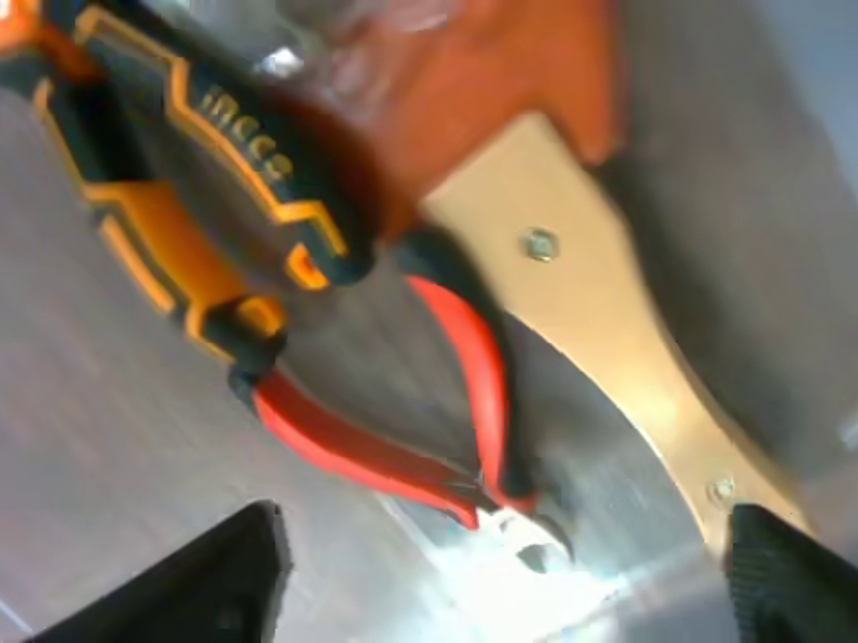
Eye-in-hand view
In this frame, does nudging the gripper right put more distance between it and the orange-and-black tool handle at pixel (240, 145)? True or false? Answer: true
Which way, left or right, should the wooden-handled brush at pixel (621, 359) be dragged across the image to reach the orange-and-black tool handle at pixel (240, 145)? Answer: left
Moving the wooden-handled brush at pixel (621, 359) toward the orange-and-black tool handle at pixel (240, 145): up or down, as seen in the picture? Answer: up
Would a 11 centimeters advance of the gripper leave its fingertips short of the spot where they're even with the orange-and-black tool handle at pixel (240, 145)? True or false? Answer: false
